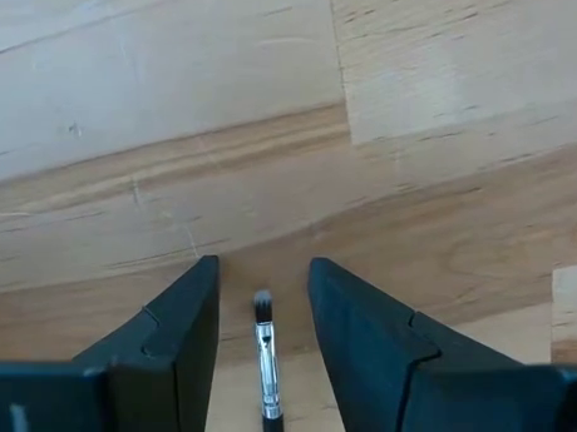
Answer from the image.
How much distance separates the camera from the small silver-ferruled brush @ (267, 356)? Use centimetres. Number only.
10.8

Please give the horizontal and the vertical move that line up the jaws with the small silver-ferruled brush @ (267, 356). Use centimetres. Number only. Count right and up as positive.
(-0.1, -1.8)

